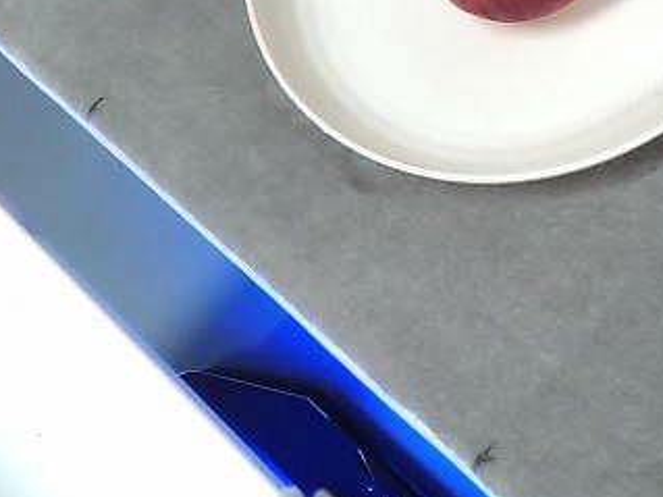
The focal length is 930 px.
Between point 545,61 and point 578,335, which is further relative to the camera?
point 545,61

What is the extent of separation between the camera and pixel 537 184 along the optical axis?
0.355 meters

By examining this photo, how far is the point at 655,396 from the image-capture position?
0.321 metres

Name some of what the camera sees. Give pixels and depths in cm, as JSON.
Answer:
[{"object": "plate", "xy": [416, 53], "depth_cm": 37.9}]

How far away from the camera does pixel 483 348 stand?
340 mm

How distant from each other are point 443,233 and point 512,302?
1.46 inches

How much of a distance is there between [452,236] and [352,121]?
60 mm

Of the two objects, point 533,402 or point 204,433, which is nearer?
point 533,402

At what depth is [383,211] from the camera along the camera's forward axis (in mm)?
365

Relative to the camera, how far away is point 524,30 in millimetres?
371

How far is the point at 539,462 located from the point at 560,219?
0.293 ft

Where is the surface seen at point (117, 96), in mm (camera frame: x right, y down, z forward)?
(-91, -64, 407)

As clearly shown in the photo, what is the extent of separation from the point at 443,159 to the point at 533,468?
11.9 centimetres

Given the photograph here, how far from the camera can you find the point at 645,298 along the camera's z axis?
0.332 m

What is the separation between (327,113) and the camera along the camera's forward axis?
37.1 centimetres

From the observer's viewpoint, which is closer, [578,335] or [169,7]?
[578,335]

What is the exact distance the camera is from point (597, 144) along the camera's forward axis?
0.342 metres

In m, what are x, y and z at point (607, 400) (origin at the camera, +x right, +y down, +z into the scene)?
(0.096, 0.053, 0.325)
